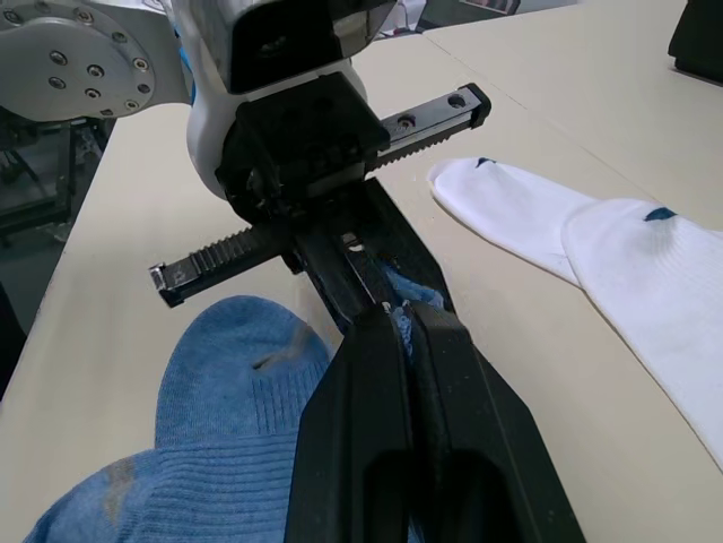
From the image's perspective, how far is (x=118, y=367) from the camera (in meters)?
0.21

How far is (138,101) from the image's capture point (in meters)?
0.19

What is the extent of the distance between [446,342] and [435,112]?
0.09 m

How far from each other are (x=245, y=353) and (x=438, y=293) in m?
0.12

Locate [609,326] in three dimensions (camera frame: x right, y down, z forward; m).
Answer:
(0.121, 0.028, 0.213)

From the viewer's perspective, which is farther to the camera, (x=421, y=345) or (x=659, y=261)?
(x=659, y=261)

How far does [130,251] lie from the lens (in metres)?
0.28

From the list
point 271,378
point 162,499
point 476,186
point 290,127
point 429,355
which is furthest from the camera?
point 476,186

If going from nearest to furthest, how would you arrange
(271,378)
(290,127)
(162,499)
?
(290,127) → (162,499) → (271,378)

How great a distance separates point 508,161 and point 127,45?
0.26 meters

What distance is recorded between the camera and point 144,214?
310 millimetres

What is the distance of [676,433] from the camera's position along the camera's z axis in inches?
6.74

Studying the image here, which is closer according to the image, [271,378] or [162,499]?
[162,499]

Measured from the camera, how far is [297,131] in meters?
0.12

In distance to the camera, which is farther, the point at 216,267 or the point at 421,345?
the point at 216,267

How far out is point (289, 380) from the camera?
18.7 centimetres

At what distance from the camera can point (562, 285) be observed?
0.765ft

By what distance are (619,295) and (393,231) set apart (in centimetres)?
15.4

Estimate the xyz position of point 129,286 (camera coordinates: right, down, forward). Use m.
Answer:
(-0.135, 0.010, 0.255)

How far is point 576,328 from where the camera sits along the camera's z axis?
21.3 cm

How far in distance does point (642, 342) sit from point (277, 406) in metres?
0.17

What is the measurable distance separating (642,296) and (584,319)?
3.3 centimetres

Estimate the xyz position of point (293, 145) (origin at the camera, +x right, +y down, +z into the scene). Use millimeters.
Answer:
(-18, -33, 117)
